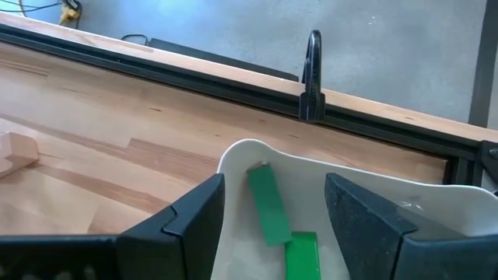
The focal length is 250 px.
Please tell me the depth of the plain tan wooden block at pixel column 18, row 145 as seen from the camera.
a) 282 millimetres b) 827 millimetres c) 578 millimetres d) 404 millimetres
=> a)
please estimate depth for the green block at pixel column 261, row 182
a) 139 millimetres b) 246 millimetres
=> b)
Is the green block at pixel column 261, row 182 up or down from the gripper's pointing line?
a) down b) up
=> a)
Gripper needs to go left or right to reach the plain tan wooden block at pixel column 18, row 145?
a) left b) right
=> a)
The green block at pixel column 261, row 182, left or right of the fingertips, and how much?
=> left: 3 millimetres
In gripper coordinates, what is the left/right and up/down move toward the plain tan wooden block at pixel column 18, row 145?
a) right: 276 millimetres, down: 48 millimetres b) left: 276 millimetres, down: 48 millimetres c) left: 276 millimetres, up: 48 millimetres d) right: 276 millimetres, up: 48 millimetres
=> b)
